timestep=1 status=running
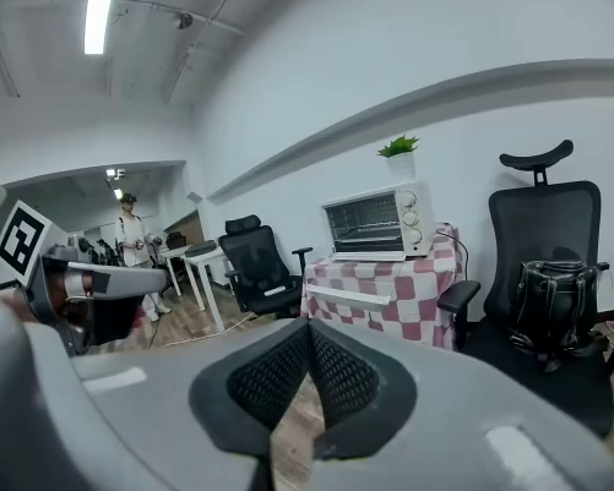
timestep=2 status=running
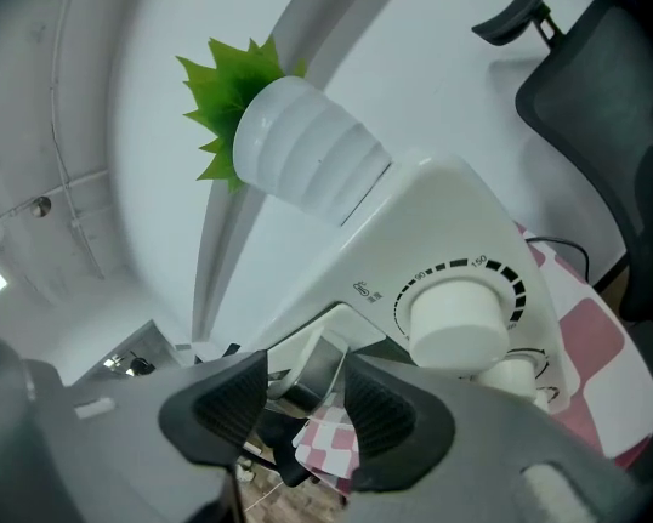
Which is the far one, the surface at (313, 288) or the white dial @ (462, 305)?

The surface at (313, 288).

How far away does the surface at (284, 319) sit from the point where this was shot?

About 12.3 cm.

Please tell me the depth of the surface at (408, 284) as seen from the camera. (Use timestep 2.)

About 6.6 cm.

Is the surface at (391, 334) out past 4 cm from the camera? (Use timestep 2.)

Yes.

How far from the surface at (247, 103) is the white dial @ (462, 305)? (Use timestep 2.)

About 17.9 cm.

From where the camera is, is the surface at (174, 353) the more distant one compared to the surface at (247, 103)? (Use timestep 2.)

Yes.

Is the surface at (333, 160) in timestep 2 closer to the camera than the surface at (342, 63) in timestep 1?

Yes.

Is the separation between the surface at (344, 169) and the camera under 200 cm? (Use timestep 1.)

Yes.

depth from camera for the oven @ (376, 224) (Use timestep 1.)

About 90.2 cm.

